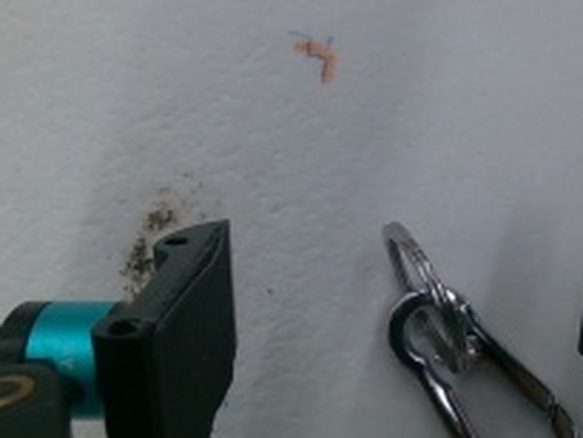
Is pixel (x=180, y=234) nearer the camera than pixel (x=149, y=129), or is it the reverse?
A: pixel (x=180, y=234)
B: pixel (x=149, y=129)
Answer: A
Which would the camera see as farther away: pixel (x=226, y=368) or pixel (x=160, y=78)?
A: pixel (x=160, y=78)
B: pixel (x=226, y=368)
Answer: A
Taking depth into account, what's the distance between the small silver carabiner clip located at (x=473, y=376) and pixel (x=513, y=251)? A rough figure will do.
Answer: 3cm
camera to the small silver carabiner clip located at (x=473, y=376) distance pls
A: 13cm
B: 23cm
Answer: A
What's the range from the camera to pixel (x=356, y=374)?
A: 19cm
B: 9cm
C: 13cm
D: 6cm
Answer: C
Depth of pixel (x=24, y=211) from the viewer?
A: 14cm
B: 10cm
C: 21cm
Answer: A
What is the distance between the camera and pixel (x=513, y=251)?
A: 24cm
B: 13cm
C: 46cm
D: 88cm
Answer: B
